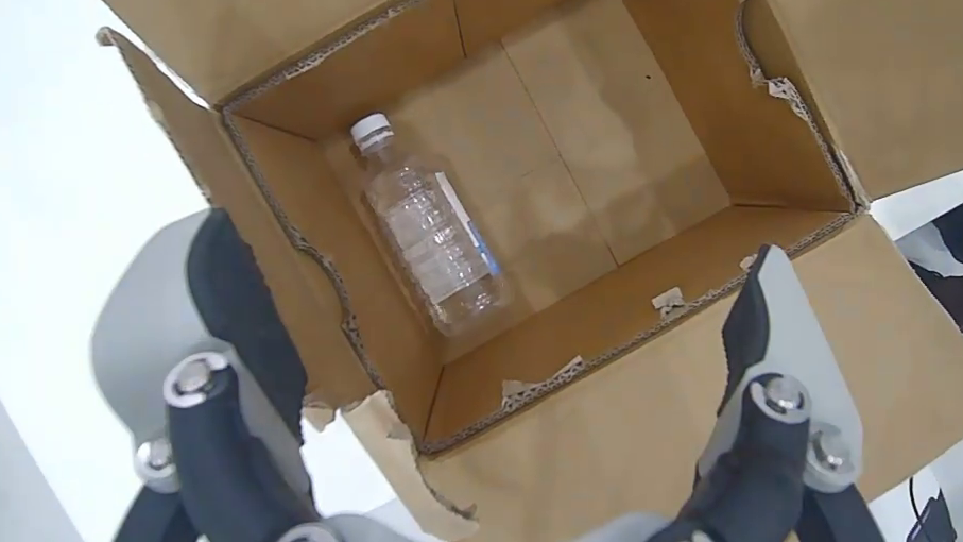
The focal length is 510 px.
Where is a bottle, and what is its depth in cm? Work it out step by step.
Location: (437, 246)
Opposite edges: (366, 117), (480, 322)
Size in pixels = sqrt((480 - 366)^2 + (322 - 117)^2) = 235 px
Physical size: about 18.3 cm
Depth = focal length * physical size / size in pixels = 510 * 18.3 / 235 = 39.7 cm
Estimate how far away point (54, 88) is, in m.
0.425
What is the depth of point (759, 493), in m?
0.071
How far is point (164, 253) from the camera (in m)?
0.096
